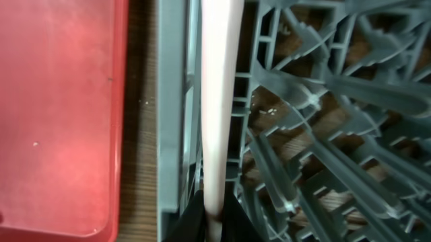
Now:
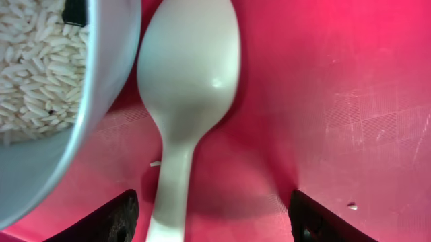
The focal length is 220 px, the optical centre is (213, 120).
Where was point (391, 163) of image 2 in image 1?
[32, 116]
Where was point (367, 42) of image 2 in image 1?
out of view
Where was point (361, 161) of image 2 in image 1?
[19, 119]
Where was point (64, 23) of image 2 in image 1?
out of view
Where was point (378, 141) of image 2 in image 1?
[18, 108]
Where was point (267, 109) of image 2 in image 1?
out of view
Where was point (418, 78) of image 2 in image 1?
[9, 76]
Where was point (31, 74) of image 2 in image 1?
out of view
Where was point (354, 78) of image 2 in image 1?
out of view
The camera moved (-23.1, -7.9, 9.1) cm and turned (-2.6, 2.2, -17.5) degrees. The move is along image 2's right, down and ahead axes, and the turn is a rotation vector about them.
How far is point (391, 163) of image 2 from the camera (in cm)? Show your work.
Same point in image 1: (32, 116)
Lens distortion: small
Without the rotation = (32, 116) rotated by (2.6, -2.2, 17.5) degrees = (28, 48)
Disparity in x = 28 - 391 = -363 px
Pixels from centre = 28 - 213 = -185 px
Depth = (focal length * move right - pixels from centre * move ahead) / disparity = (220 * (-23.1) - (-185) * 9.1) / (-363) = (-5082 - (-1683.5)) / (-363) = -3398.5 / (-363) = 9.4 cm
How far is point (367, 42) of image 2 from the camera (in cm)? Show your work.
Same point in image 1: out of view, so can't triangulate
Depth by eye ~ 7.6 cm
